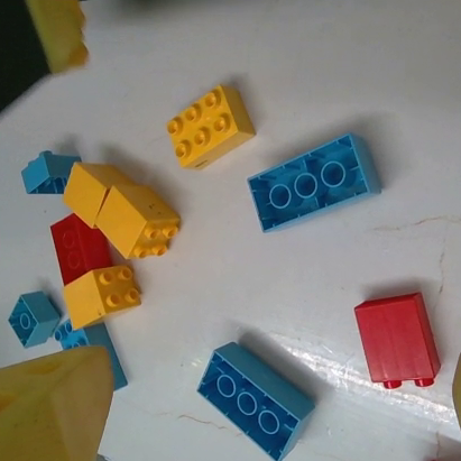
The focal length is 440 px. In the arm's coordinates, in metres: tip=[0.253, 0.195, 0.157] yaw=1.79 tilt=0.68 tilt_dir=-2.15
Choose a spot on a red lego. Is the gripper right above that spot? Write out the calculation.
Red lego: pixel (395, 329)
Where the gripper would land: (423, 280)
Error right in the picture ≈ -0.010 m
Error up in the picture ≈ -0.022 m
Picture right, in the arm's axes = (cos(yaw), sin(yaw)) = (cos(1.79), sin(1.79)) = (-0.217, 0.976)
Picture up, in the arm's axes = (-sin(yaw), cos(yaw)) = (-0.976, -0.217)
Move = error right × picture right + error up × picture up = -0.010 × (-0.217, 0.976) + (-0.022) × (-0.976, -0.217) = (0.024, -0.005) m
Target = tip + move = (0.253, 0.195) + (0.024, -0.005) = (0.277, 0.190) m
Distance to move = √(0.024² + (-0.005)²) = 0.025 m
Lined up (within 0.02 m)? 0.025 ≥ 0.02, so no
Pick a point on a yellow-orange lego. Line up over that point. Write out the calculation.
Yellow-orange lego: pixel (213, 127)
Where the gripper would land: (423, 280)
Error right in the picture ≈ -0.115 m
Error up in the picture ≈ 0.083 m
Picture right, in the arm's axes = (cos(yaw), sin(yaw)) = (cos(1.79), sin(1.79)) = (-0.217, 0.976)
Picture up, in the arm's axes = (-sin(yaw), cos(yaw)) = (-0.976, -0.217)
Move = error right × picture right + error up × picture up = -0.115 × (-0.217, 0.976) + 0.083 × (-0.976, -0.217) = (-0.056, -0.130) m
Target = tip + move = (0.253, 0.195) + (-0.056, -0.130) = (0.197, 0.065) m
Distance to move = √((-0.056)² + (-0.130)²) = 0.142 m
Lined up before moving (within 0.02 m)? 0.142 ≥ 0.02, so no
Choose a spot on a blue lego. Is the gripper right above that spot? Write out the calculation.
Blue lego: pixel (268, 408)
Where the gripper would land: (423, 280)
Error right in the picture ≈ -0.078 m
Error up in the picture ≈ -0.075 m
Picture right, in the arm's axes = (cos(yaw), sin(yaw)) = (cos(1.79), sin(1.79)) = (-0.217, 0.976)
Picture up, in the arm's axes = (-sin(yaw), cos(yaw)) = (-0.976, -0.217)
Move = error right × picture right + error up × picture up = -0.078 × (-0.217, 0.976) + (-0.075) × (-0.976, -0.217) = (0.090, -0.060) m
Target = tip + move = (0.253, 0.195) + (0.090, -0.060) = (0.343, 0.135) m
Distance to move = √(0.090² + (-0.060)²) = 0.108 m
Lined up (within 0.02 m)? 0.108 ≥ 0.02, so no
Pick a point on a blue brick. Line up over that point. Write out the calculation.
Blue brick: pixel (34, 319)
Where the gripper would land: (423, 280)
Error right in the picture ≈ -0.296 m
Error up in the picture ≈ -0.053 m
Picture right, in the arm's axes = (cos(yaw), sin(yaw)) = (cos(1.79), sin(1.79)) = (-0.217, 0.976)
Picture up, in the arm's axes = (-sin(yaw), cos(yaw)) = (-0.976, -0.217)
Move = error right × picture right + error up × picture up = -0.296 × (-0.217, 0.976) + (-0.053) × (-0.976, -0.217) = (0.116, -0.277) m
Target = tip + move = (0.253, 0.195) + (0.116, -0.277) = (0.369, -0.082) m
Distance to move = √(0.116² + (-0.277)²) = 0.300 m
Lined up before moving (within 0.02 m)? 0.300 ≥ 0.02, so no
